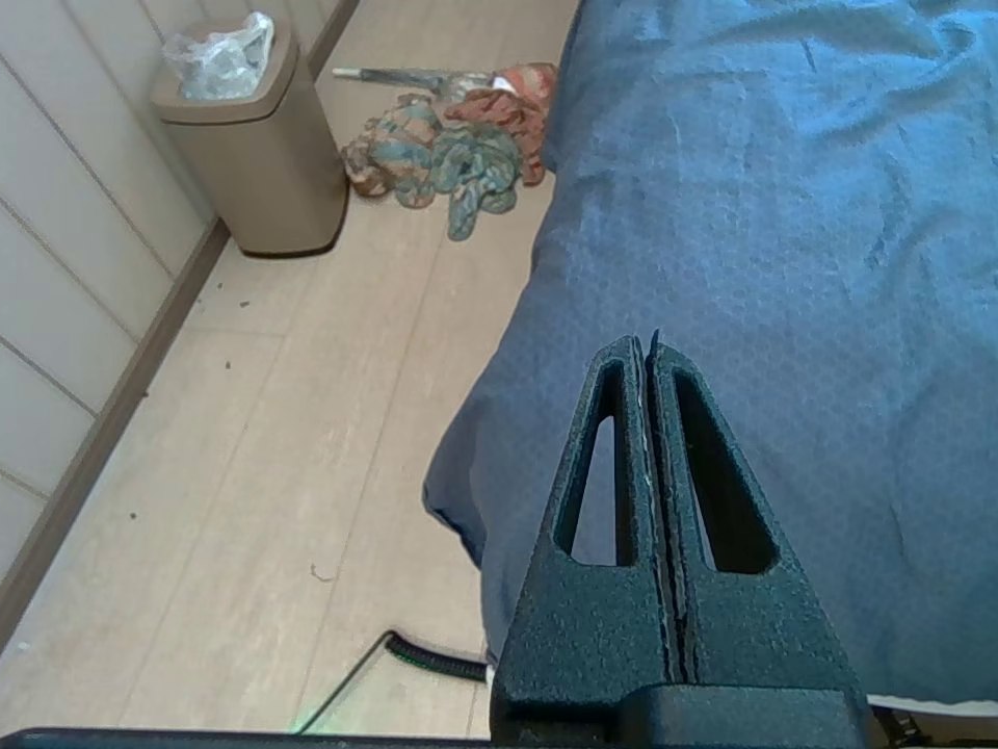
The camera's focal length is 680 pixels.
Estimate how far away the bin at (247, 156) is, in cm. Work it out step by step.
Actual size ≈ 22.0 cm
Opposite edges: (200, 177), (327, 123)
Size in pixels = √((327 − 200)² + (177 − 123)²) = 138 px
Distance = focal length × actual size / size in pixels = 680 × 22.0 / 138 = 108.4 cm
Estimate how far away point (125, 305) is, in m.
1.012
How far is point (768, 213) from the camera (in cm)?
36.4
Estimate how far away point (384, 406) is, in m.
1.005
